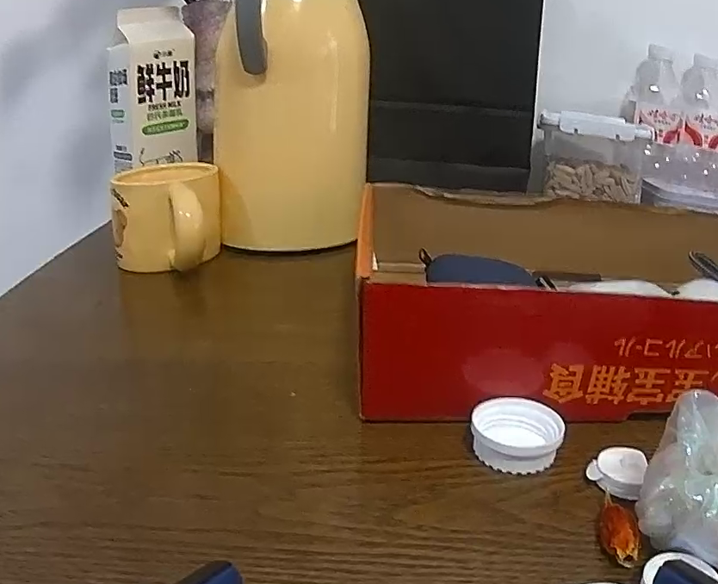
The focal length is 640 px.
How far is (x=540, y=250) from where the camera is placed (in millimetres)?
497

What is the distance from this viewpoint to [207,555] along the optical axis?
216 millimetres

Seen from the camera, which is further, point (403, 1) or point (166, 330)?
point (403, 1)

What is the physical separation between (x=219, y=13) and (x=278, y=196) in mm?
230

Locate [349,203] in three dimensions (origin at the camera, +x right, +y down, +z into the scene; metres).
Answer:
(-0.009, -0.079, 0.574)

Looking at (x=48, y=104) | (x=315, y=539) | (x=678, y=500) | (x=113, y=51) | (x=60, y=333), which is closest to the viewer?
(x=678, y=500)

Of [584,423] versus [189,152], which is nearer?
[584,423]

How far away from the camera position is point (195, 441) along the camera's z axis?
0.940 feet

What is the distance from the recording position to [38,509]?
0.238 meters

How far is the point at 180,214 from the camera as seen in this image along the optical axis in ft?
1.547

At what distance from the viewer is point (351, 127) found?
0.555 m

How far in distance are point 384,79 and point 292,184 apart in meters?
0.186

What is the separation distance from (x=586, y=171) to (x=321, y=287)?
327mm

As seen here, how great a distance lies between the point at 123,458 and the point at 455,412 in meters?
0.157

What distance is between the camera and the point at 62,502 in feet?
0.796

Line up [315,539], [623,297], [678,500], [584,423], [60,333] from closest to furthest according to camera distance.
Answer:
1. [678,500]
2. [315,539]
3. [623,297]
4. [584,423]
5. [60,333]

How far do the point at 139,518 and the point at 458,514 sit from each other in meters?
0.128

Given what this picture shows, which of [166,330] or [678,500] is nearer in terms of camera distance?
[678,500]

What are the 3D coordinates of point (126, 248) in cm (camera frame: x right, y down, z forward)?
(-19.5, -4.2, 51.5)

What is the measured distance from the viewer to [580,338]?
0.910 ft

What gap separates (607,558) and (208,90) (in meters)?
0.576

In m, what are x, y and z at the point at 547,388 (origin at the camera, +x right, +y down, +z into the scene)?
(0.087, 0.044, 0.288)

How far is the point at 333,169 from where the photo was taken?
551 millimetres
